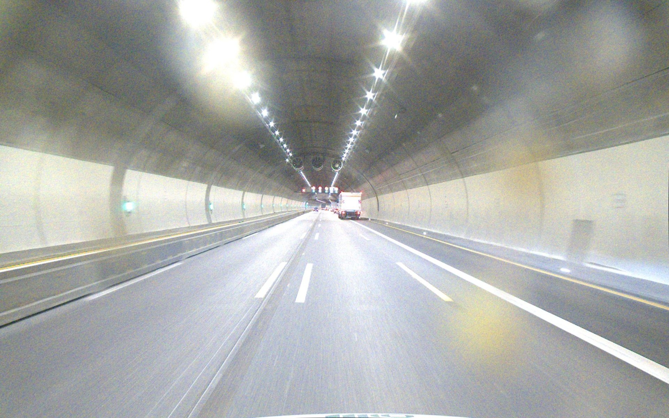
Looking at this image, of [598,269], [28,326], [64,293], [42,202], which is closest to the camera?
[28,326]

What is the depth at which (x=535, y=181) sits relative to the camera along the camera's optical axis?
19639 millimetres

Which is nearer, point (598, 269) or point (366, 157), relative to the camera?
point (598, 269)

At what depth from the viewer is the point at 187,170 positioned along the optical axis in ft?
121

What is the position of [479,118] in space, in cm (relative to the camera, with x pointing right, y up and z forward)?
(544, 321, 2188)

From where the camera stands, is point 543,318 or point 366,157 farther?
point 366,157

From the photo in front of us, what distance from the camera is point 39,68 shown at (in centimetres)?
1563

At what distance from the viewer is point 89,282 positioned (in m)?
9.55

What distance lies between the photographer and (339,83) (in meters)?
30.7

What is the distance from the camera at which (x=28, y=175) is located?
17837 mm

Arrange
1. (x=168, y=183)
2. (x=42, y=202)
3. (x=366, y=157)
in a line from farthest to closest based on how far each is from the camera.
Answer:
(x=366, y=157), (x=168, y=183), (x=42, y=202)

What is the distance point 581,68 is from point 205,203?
35.2m

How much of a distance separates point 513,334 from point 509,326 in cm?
43

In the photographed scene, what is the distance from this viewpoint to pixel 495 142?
22.1 m

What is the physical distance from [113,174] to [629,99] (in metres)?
20.6

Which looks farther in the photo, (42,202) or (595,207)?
(42,202)

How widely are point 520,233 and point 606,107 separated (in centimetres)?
807

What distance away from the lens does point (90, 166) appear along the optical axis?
73.3 ft

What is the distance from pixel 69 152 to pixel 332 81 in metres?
14.6

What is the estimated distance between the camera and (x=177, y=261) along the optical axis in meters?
15.2

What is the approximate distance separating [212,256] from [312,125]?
32.2 metres

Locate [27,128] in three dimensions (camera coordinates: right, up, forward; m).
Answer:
(-9.40, 2.22, 16.89)

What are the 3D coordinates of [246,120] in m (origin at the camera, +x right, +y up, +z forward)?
(-6.33, 5.51, 38.15)
